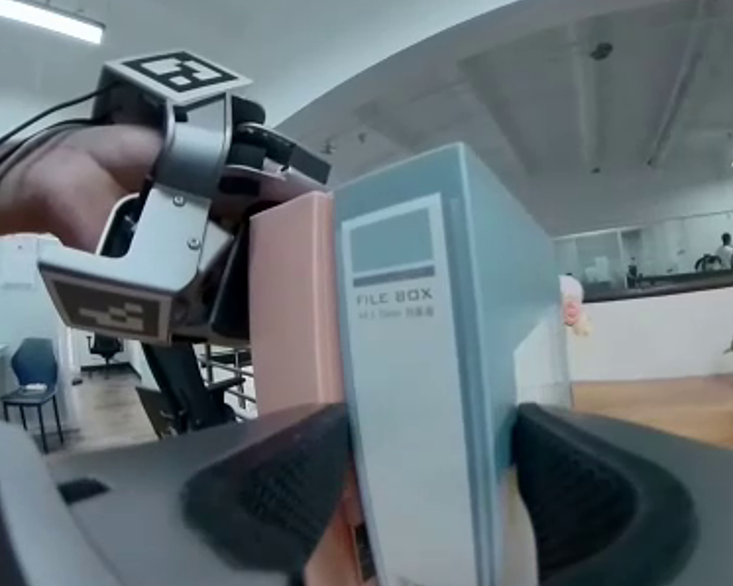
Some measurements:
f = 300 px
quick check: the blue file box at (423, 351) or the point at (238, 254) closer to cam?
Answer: Measured from the camera, the closer of the blue file box at (423, 351) and the point at (238, 254) is the blue file box at (423, 351).
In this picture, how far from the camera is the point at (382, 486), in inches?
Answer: The range from the camera to the point at (382, 486) is 4 in.
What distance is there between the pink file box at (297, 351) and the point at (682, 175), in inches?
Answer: In the real scene, the pink file box at (297, 351) and the point at (682, 175) are separated by 265 in, point to point.
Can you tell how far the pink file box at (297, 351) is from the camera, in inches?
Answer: The pink file box at (297, 351) appears at a camera distance of 5 in.
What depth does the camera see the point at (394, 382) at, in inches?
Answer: The distance between the camera and the point at (394, 382) comes out to 4 in.
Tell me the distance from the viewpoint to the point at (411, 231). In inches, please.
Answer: The estimated depth of the point at (411, 231) from the camera is 3 in.
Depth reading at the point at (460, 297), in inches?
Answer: Measured from the camera, the point at (460, 297) is 3 in away.
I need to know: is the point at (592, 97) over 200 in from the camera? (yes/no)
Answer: no
